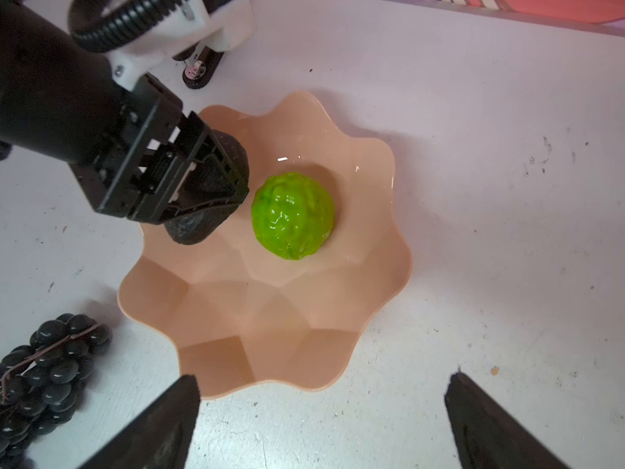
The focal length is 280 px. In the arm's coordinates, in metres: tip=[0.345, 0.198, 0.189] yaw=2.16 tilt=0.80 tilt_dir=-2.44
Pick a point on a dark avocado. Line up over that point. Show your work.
Dark avocado: pixel (192, 230)
Where the gripper would land: (339, 357)
Error right in the picture ≈ -0.117 m
Error up in the picture ≈ 0.091 m
Picture right, in the arm's axes = (cos(yaw), sin(yaw)) = (cos(2.16), sin(2.16)) = (-0.556, 0.831)
Picture up, in the arm's axes = (-sin(yaw), cos(yaw)) = (-0.831, -0.556)
Move = error right × picture right + error up × picture up = -0.117 × (-0.556, 0.831) + 0.091 × (-0.831, -0.556) = (-0.011, -0.148) m
Goal = tip + move = (0.345, 0.198) + (-0.011, -0.148) = (0.334, 0.050) m
Distance to move = √((-0.011)² + (-0.148)²) = 0.148 m
Lined up to begin with (within 0.02 m)? 0.148 ≥ 0.02, so no
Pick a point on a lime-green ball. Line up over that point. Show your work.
Lime-green ball: pixel (293, 215)
Where the gripper would land: (339, 357)
Error right in the picture ≈ -0.033 m
Error up in the picture ≈ 0.100 m
Picture right, in the arm's axes = (cos(yaw), sin(yaw)) = (cos(2.16), sin(2.16)) = (-0.556, 0.831)
Picture up, in the arm's axes = (-sin(yaw), cos(yaw)) = (-0.831, -0.556)
Move = error right × picture right + error up × picture up = -0.033 × (-0.556, 0.831) + 0.100 × (-0.831, -0.556) = (-0.065, -0.083) m
Goal = tip + move = (0.345, 0.198) + (-0.065, -0.083) = (0.280, 0.115) m
Distance to move = √((-0.065)² + (-0.083)²) = 0.105 m
Lined up to begin with (within 0.02 m)? 0.105 ≥ 0.02, so no
